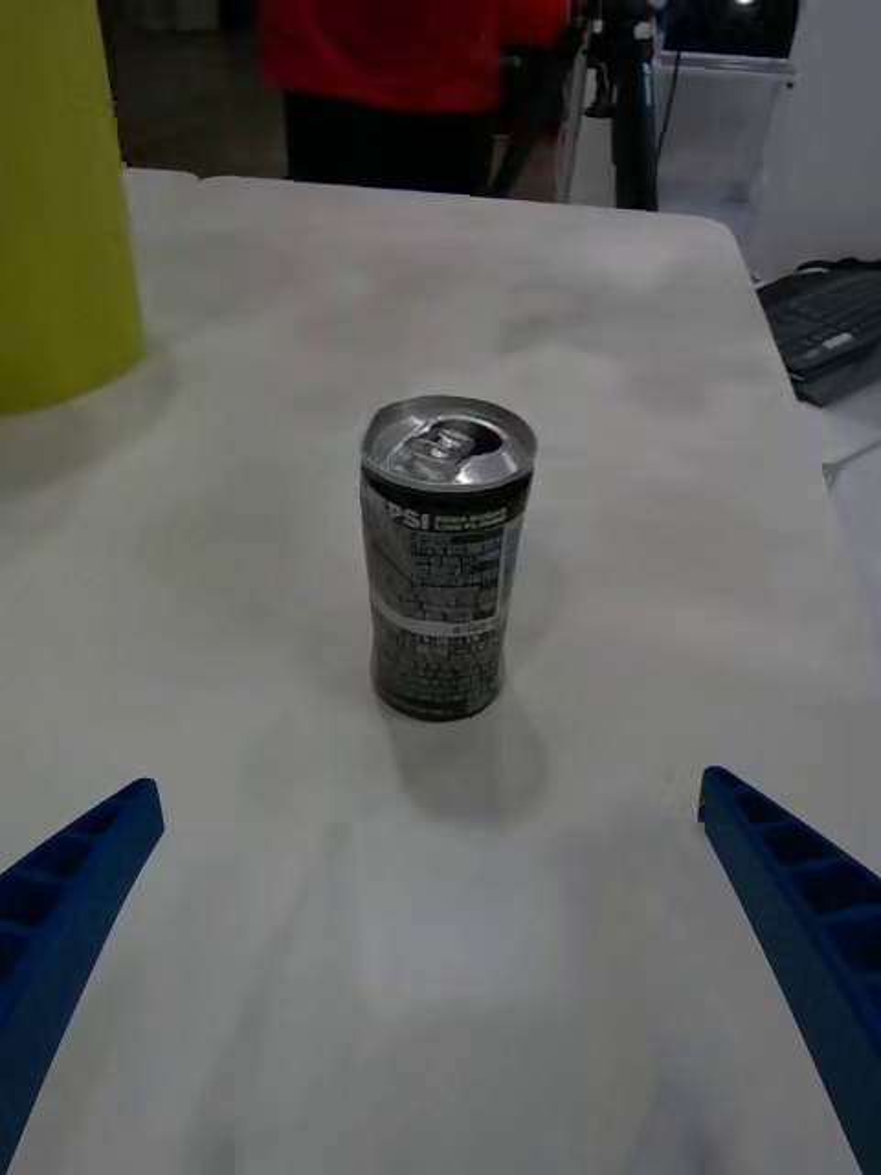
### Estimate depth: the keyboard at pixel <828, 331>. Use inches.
Maybe 36.8 in.

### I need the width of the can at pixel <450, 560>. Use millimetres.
Roughly 48 mm.

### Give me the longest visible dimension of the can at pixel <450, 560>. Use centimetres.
It measures roughly 11.2 cm.

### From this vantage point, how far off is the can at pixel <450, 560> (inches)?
Close to 8.3 in.

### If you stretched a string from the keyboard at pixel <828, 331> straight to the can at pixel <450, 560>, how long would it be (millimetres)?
Roughly 944 mm.

